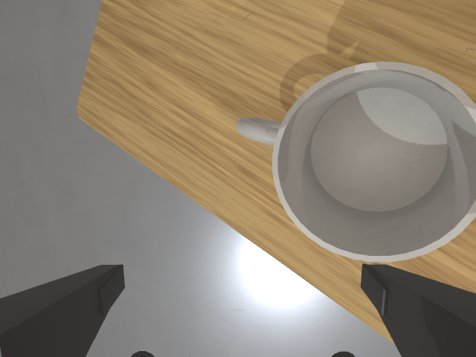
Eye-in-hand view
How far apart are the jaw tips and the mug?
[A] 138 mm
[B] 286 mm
[A]
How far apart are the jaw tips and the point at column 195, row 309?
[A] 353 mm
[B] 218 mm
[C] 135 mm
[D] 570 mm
[B]
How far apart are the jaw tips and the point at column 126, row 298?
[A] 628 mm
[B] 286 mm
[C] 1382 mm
[B]
